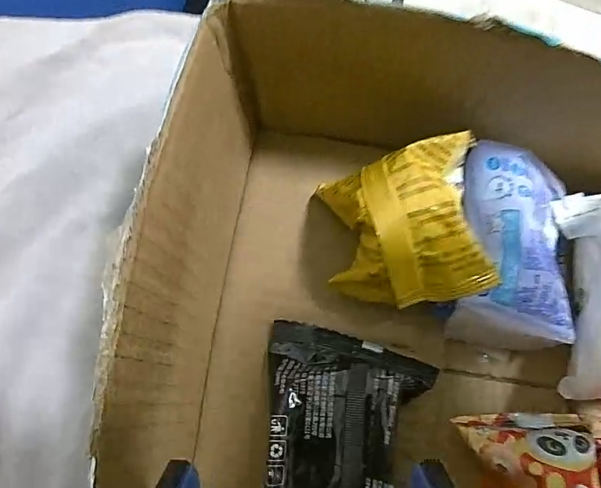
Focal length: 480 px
Prompt: How far apart, point to point, are the spot at pixel (27,237) and the spot at pixel (377,59), in mm?
Response: 209 mm.

Prompt: camera to the spot at pixel (27,160) distance pls
In mm, please.
Response: 263 mm.

Prompt: the spot at pixel (27,237) or the spot at pixel (377,59) nearer to camera
Response: The spot at pixel (377,59).

Prompt: What is the Euclidean distance between the spot at pixel (328,458) and the spot at pixel (109,161), in mm?
Response: 201 mm.

Prompt: Compute the norm of the vector from the spot at pixel (27,160) to the spot at pixel (481,250). In mm, please.
Response: 259 mm.

